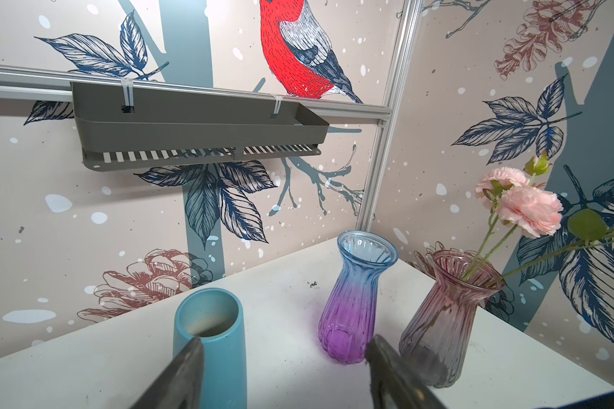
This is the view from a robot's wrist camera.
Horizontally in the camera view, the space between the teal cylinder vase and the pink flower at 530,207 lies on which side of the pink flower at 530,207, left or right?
Left
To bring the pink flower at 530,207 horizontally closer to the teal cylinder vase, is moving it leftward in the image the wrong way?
No
